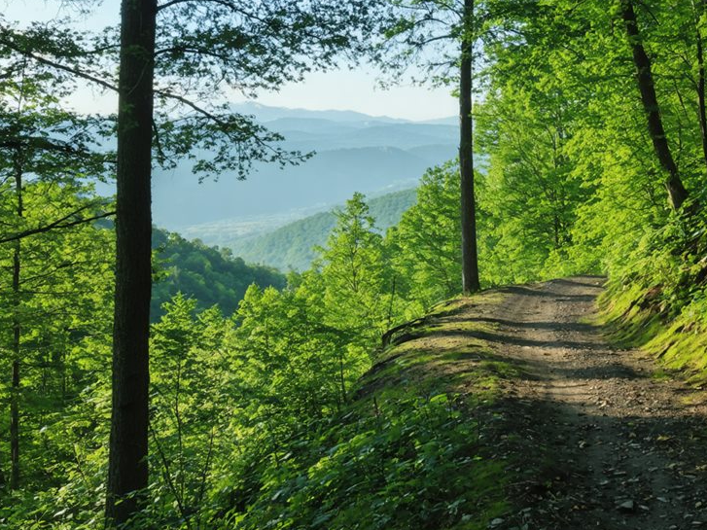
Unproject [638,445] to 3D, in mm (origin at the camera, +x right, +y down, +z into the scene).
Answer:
(2745, 1744, 5317)

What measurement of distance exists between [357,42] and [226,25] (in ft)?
5.91

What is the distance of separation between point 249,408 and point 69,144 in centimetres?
422

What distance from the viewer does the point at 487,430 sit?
577 centimetres

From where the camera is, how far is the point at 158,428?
1018 centimetres

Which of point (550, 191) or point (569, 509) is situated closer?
point (569, 509)

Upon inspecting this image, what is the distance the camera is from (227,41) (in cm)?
760

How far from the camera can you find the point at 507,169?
1093 inches

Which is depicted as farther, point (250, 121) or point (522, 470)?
point (250, 121)

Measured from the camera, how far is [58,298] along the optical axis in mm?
18207

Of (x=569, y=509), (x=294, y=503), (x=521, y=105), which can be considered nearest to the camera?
(x=569, y=509)

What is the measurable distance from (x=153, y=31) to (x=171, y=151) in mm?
1730

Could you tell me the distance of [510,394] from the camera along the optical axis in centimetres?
719

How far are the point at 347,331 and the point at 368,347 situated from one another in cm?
780

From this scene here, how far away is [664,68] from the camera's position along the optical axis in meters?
12.6

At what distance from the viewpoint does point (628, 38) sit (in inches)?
412

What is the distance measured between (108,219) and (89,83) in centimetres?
1172

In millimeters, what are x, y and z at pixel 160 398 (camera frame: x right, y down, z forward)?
(-2859, 1999, 8936)

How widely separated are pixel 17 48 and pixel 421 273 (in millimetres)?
24473

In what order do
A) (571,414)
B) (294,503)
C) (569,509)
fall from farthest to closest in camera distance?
1. (571,414)
2. (294,503)
3. (569,509)

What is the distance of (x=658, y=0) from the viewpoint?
11.9 m

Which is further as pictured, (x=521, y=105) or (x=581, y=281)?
(x=521, y=105)

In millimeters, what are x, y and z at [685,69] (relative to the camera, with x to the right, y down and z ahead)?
(7278, -4295, 12060)
